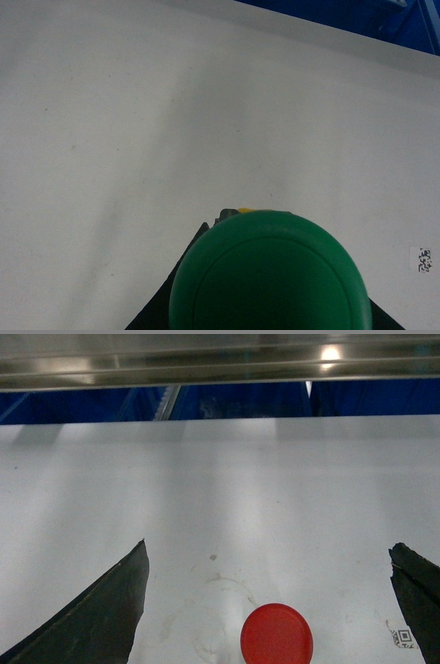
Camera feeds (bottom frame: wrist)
To land the fingertips on the red cap located at 277,633, translate the gripper 1.0 centimeters to the right, 7.0 centimeters down and 2.0 centimeters forward.
